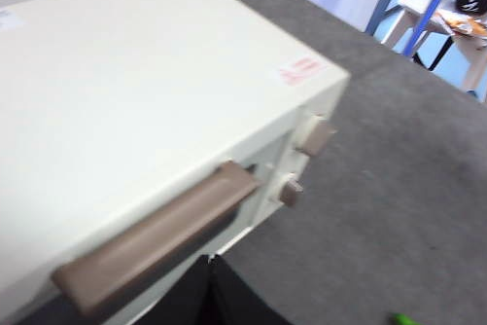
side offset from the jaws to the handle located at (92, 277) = Left 59 millimetres.
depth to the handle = 219 millimetres.
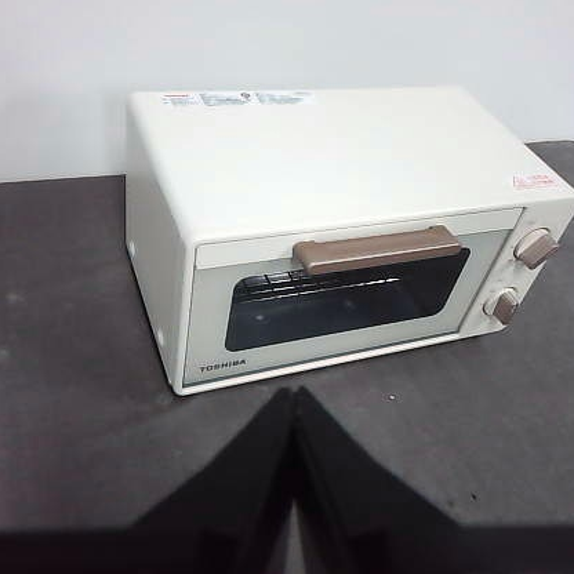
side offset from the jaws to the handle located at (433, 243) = Right 109 millimetres.
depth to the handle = 487 millimetres.
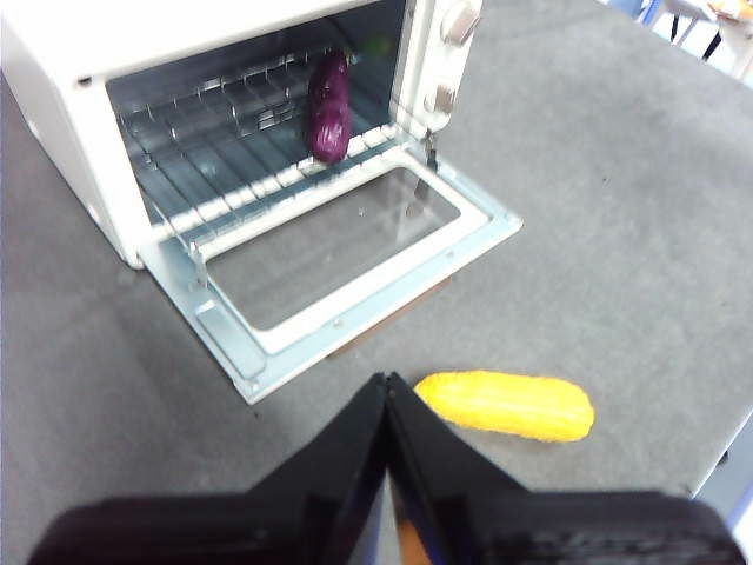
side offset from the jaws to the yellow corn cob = Right 115 millimetres.
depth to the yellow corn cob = 390 millimetres.
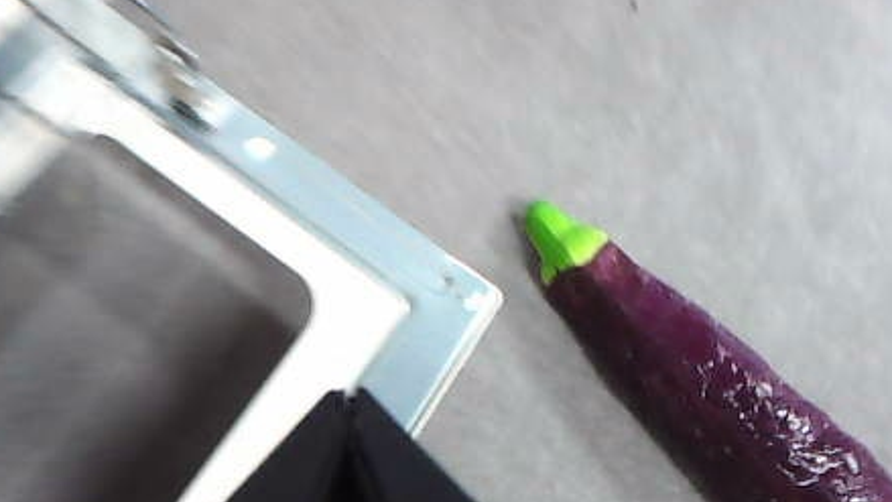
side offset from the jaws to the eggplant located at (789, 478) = Right 139 millimetres.
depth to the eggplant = 293 millimetres.
